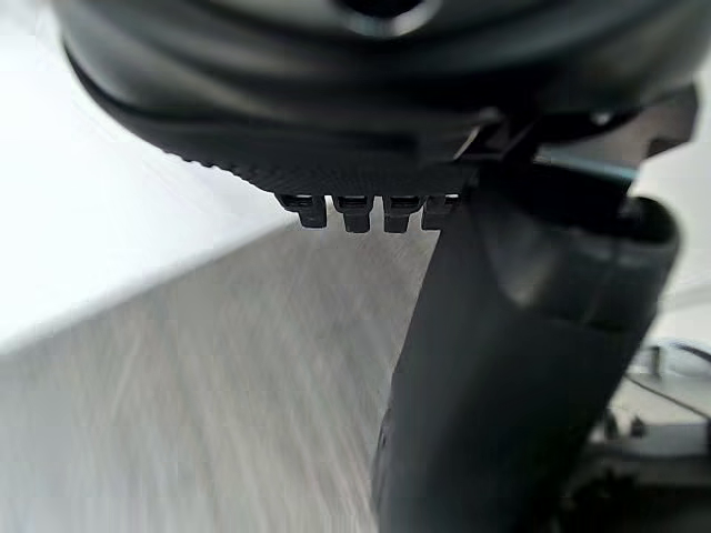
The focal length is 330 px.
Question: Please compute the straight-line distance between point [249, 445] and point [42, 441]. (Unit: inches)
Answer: around 17.2 in

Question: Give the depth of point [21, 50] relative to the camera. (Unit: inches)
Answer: around 10.8 in

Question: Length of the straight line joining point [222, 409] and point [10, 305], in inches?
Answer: around 17.3 in

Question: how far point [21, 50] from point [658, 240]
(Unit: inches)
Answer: around 18.1 in

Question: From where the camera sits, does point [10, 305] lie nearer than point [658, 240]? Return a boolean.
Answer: false

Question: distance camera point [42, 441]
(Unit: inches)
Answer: around 25.8 in

